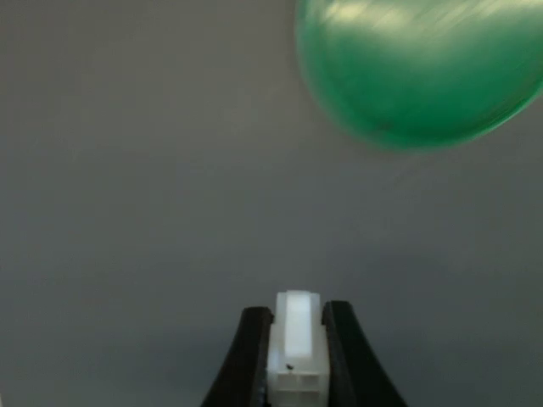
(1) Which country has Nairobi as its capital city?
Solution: Nairobi is the capital of Kenya.
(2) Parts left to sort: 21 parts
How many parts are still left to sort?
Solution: There are 21 parts left to sort.
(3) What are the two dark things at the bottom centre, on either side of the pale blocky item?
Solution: They are the fingers of a gripper.
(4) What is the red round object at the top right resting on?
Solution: It's green, on a grey surface.
(5) How far is the surface at 456,305 from where the picture was taken? Reply in plain English.
Solution: It's roughly 0.203 metres from the lens.
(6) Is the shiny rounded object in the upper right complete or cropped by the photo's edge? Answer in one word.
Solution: Cropped
